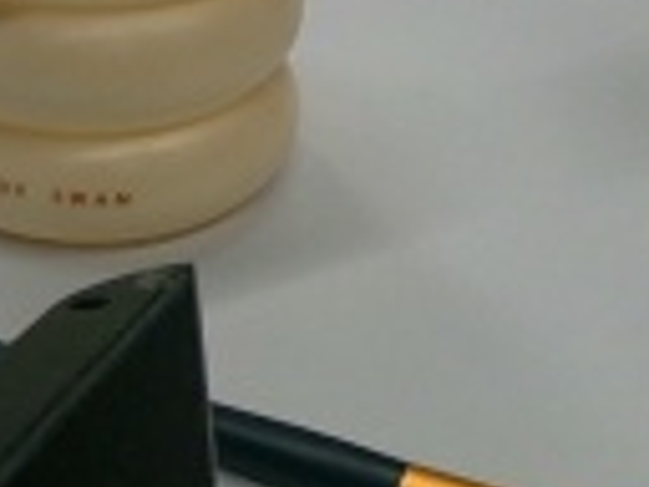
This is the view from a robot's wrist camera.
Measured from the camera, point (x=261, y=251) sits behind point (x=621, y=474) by 5.8 cm.
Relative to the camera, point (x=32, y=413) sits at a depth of 7.4 cm.
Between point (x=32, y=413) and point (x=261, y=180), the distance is 22.7 cm.
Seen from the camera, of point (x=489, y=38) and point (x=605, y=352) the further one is point (x=489, y=38).
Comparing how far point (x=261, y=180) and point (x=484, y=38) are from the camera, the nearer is point (x=261, y=180).
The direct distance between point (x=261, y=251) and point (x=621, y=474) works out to 11.0 cm.
